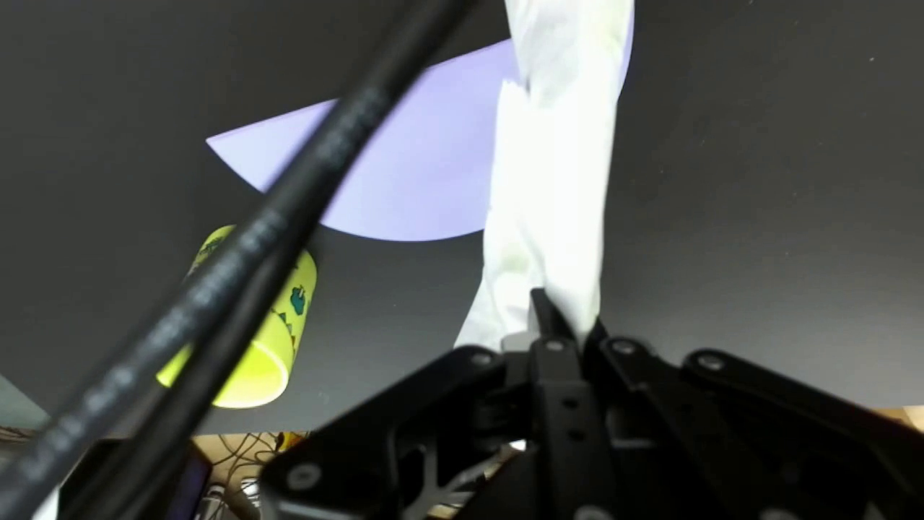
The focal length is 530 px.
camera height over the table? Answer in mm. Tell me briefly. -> The camera is at 289 mm.
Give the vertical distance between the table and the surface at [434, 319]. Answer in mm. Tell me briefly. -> Its height is 0 mm.
